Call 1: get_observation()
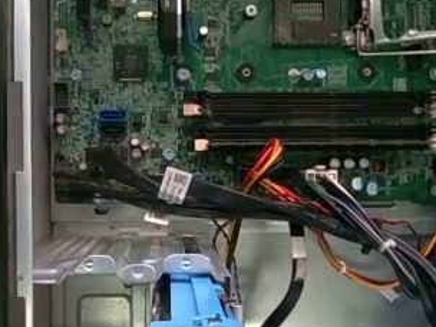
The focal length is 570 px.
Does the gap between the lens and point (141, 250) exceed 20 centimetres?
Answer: yes
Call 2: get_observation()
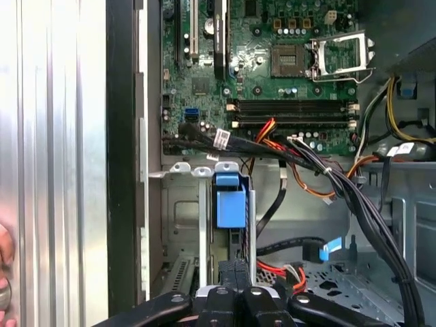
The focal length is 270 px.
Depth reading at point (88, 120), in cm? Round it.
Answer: 36
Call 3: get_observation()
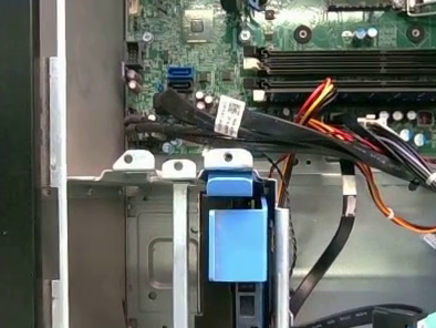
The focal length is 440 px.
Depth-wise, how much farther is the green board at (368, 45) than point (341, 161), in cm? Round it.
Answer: 4
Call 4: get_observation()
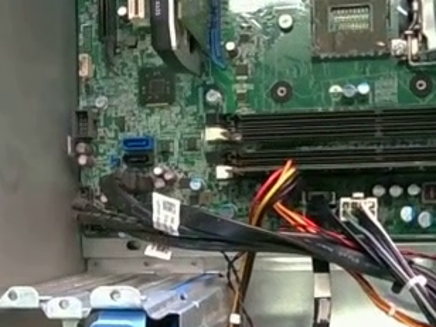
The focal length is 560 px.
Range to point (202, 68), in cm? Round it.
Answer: 31
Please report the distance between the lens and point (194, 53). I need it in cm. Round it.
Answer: 29
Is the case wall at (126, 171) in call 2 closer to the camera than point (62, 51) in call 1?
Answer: yes
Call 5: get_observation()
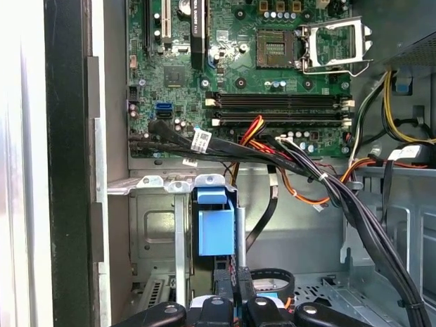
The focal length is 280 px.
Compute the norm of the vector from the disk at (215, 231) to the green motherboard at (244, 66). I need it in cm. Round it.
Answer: 21
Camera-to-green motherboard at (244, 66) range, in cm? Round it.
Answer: 30
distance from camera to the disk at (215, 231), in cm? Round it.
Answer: 16
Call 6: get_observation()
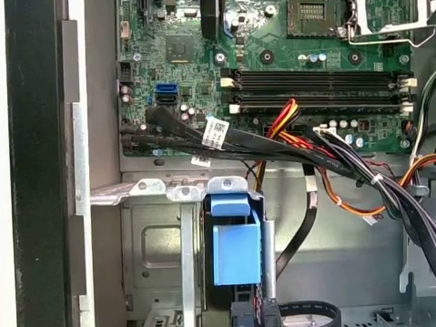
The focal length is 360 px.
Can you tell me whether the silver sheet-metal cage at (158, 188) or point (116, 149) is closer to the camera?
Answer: silver sheet-metal cage at (158, 188)
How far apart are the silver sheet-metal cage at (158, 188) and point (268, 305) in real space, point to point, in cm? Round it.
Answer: 6
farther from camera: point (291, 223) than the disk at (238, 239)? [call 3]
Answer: yes
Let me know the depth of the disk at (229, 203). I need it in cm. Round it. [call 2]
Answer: 20
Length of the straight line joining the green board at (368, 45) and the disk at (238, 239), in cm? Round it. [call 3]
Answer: 20
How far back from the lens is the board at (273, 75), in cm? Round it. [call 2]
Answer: 34
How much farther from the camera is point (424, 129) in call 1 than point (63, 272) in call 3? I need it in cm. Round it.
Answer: 20
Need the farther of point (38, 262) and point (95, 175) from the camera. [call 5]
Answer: point (38, 262)
